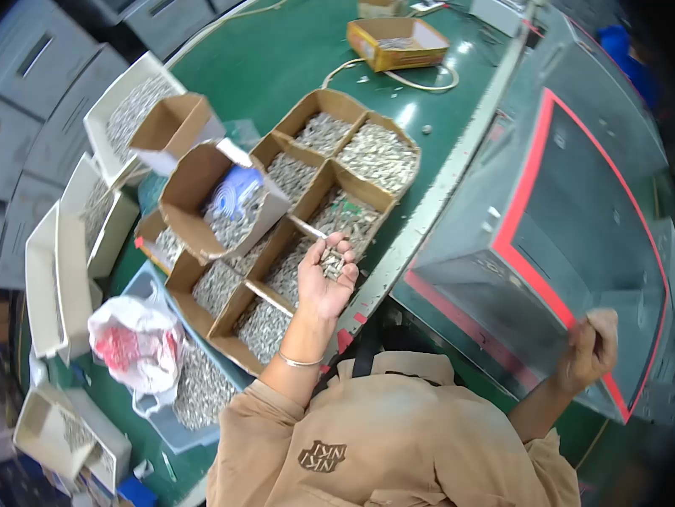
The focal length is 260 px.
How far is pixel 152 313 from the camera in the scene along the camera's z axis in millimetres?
384

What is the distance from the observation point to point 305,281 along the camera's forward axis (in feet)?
1.057

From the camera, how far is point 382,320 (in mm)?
1115

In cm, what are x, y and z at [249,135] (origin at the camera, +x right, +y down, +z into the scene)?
(-17.7, -25.0, 48.2)

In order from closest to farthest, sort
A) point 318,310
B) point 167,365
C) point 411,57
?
1. point 318,310
2. point 167,365
3. point 411,57

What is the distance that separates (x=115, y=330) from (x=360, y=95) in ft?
2.586

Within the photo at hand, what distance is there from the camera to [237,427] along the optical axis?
21.8cm

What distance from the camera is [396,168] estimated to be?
435mm

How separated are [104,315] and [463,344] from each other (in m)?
0.729

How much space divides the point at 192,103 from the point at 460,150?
567 millimetres

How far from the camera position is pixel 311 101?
46.2 cm

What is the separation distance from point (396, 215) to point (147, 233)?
587 millimetres

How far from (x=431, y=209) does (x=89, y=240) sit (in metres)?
0.949

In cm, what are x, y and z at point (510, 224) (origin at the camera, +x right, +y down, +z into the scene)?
(16.3, -2.9, 20.3)

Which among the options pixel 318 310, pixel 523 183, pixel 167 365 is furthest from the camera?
pixel 167 365

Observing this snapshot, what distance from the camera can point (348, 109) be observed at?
0.479 metres

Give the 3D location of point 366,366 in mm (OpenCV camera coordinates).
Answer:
(51, 185, 402)

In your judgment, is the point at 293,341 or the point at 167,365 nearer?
the point at 293,341

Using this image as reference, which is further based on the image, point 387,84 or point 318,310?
point 387,84

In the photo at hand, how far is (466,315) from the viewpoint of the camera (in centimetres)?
47.4

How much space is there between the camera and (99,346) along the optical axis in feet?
1.056

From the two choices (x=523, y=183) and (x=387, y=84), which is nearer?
(x=523, y=183)

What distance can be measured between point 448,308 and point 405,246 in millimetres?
153
